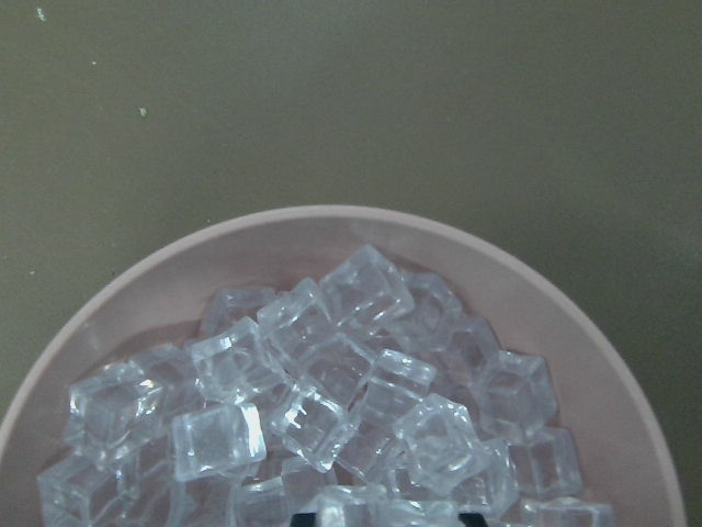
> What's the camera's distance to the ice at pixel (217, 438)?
17.8 centimeters.
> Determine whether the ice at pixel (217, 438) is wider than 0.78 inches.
Yes.
